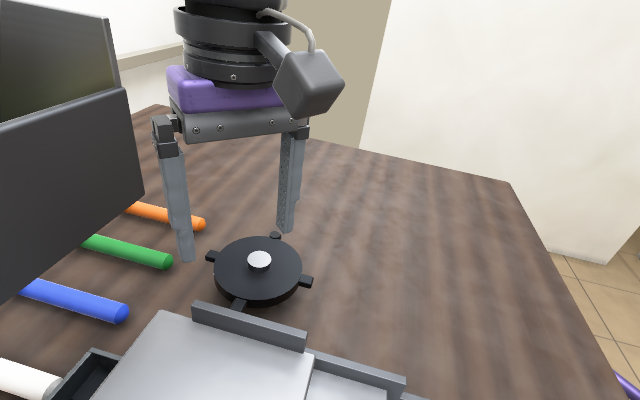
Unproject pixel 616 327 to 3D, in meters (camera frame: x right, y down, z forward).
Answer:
(1.290, 0.555, 1.429)

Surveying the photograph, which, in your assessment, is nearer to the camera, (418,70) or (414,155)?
(418,70)

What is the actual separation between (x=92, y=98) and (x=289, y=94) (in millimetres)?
82

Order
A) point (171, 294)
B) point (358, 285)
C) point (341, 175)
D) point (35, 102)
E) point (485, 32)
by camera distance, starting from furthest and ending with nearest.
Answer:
point (485, 32)
point (341, 175)
point (358, 285)
point (171, 294)
point (35, 102)

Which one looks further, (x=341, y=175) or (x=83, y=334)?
(x=341, y=175)

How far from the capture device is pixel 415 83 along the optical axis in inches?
59.83

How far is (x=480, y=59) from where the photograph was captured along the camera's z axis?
4.638 feet

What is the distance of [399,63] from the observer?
4.890ft

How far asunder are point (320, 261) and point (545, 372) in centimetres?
25.2

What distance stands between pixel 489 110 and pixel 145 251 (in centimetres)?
157.9

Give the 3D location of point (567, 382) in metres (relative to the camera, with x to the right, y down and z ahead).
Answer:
(0.237, 0.175, 0.315)

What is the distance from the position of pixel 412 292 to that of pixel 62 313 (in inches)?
13.91

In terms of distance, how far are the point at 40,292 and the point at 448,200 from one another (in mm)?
556

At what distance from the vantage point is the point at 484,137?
1.578m

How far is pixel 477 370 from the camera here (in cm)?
31.2

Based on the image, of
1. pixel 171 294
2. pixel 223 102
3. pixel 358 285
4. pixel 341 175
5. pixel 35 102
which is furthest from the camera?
pixel 341 175

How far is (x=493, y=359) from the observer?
0.324 metres

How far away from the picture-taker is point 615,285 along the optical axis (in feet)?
5.456

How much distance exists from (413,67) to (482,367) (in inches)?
55.98

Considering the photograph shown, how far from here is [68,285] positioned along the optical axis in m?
0.326

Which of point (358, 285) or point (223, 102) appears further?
point (358, 285)

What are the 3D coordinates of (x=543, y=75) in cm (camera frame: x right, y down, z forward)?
(94.9, -52.8, 139.4)

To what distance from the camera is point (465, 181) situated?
2.107ft
